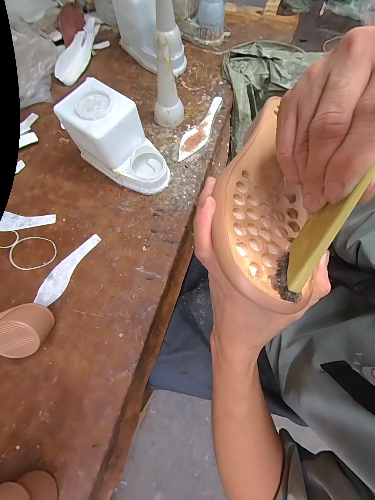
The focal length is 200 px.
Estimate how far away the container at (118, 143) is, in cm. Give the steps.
Edge pixels: (82, 82), (154, 194)
Physical size: about 25.9 cm
Size in the image = sqrt((154 - 82)^2 + (194 - 82)^2) = 133 px
Distance from the camera = focal length * physical size / size in the image = 200 * 25.9 / 133 = 38.9 cm
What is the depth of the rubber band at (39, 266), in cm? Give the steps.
Edge pixels: (8, 253), (57, 253)
Physical size: about 9.4 cm
Size in the image = 57 - 8 = 49 px
Distance from the camera = focal length * physical size / size in the image = 200 * 9.4 / 49 = 38.4 cm
